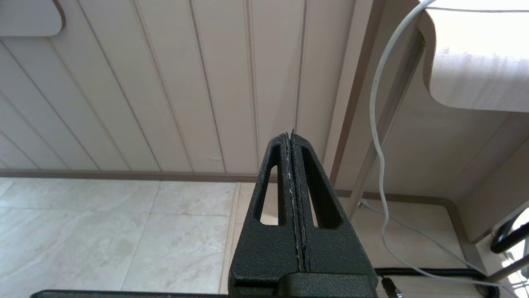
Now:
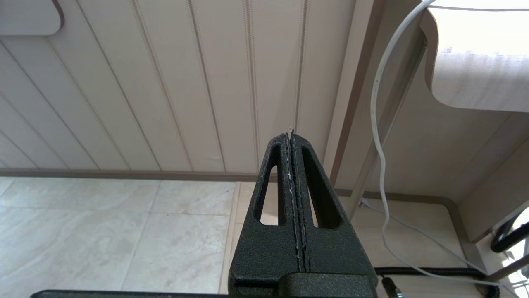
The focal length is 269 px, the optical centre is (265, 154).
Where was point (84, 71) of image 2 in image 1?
[85, 72]
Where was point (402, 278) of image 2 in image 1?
[402, 279]
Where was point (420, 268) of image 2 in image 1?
[419, 269]
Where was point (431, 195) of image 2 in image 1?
[430, 195]
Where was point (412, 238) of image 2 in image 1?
[412, 238]
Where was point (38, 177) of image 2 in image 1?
[39, 178]
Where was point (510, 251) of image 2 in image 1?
[509, 251]
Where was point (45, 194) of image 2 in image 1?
[46, 195]
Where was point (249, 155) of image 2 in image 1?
[249, 156]
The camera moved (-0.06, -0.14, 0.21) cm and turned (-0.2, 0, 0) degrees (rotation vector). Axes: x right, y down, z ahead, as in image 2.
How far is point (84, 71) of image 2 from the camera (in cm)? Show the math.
Match in image 1: (85, 72)
Lens distortion: small
With the camera's turn undone = (85, 72) rotated by (0.2, 0, 0) degrees = (85, 71)
Disparity in x = 85 − 84 = 1 px, too small to triangulate
Estimated depth ≈ 69.6 cm
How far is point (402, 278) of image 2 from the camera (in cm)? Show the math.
Match in image 1: (402, 279)
Lens distortion: small
With the camera's turn undone = (402, 279) rotated by (0.2, 0, 0) degrees = (402, 278)
Disparity in x = 402 − 402 = 0 px, too small to triangulate
Estimated depth ≈ 78.2 cm
